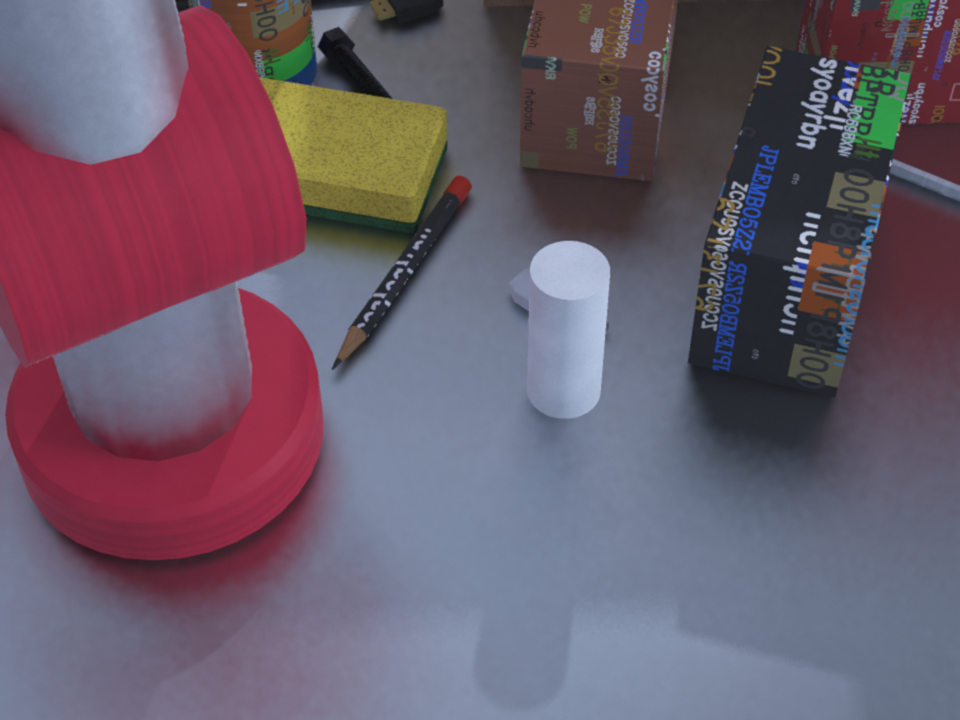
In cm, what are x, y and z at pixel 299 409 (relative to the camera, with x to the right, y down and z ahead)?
(-7.5, 2.0, 69.5)

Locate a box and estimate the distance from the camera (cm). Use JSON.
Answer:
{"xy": [595, 85], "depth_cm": 78.7}

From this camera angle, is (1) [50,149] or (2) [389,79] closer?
(1) [50,149]

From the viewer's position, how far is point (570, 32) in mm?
790

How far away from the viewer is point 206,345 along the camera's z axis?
64.4 centimetres

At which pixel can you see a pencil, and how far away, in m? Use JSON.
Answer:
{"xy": [404, 266], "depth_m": 0.780}

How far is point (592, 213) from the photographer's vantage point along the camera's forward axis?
0.815 m

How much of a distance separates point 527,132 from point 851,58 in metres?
0.162

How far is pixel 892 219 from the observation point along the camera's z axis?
0.811 m

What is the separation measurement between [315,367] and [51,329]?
0.158 m

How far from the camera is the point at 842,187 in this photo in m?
0.715

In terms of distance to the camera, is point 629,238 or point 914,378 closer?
point 914,378

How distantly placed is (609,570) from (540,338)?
0.100 meters

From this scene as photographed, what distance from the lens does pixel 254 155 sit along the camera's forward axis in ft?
1.907

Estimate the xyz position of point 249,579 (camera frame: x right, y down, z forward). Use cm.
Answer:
(-9.4, 8.9, 68.3)

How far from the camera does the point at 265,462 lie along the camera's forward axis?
0.678 metres

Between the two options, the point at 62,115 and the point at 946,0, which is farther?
the point at 946,0

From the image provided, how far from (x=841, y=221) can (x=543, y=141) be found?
0.175 m

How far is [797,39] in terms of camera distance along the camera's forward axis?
2.943 ft
